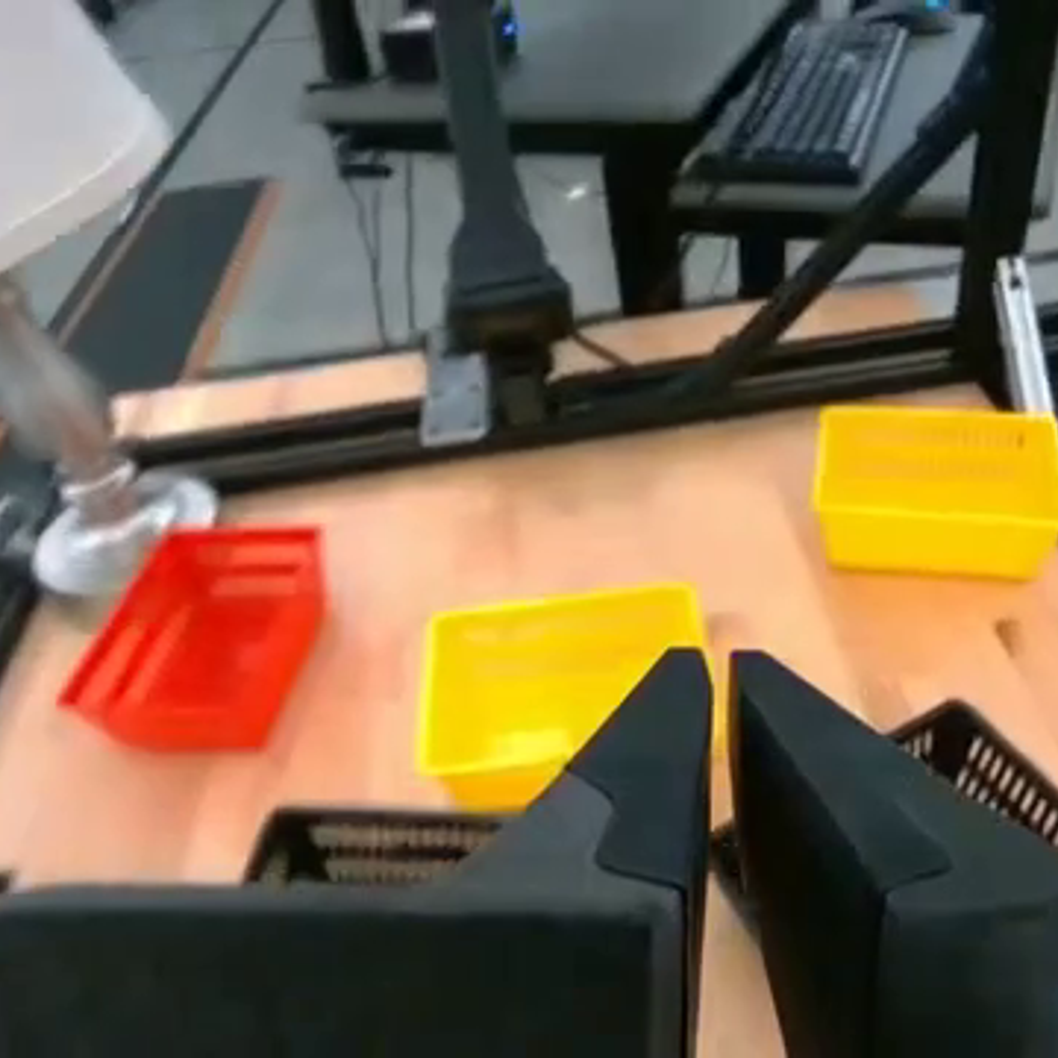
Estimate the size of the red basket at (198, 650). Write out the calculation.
Physical span ~ 15.5 cm
Opposite edges: (145, 747), (272, 529)
Span in the image = sqrt((272 - 145)**2 + (747 - 529)**2) = 252 px
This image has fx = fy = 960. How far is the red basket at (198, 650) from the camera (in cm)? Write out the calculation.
Depth = focal length * physical span / span in the image = 960 * 15.5 / 252 = 59.0 cm
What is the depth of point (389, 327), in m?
2.756
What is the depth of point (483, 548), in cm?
67.4
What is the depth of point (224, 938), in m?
0.035
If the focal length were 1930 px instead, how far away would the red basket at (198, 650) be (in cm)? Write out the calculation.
Depth = focal length * physical span / span in the image = 1930 * 15.5 / 252 = 118.7 cm
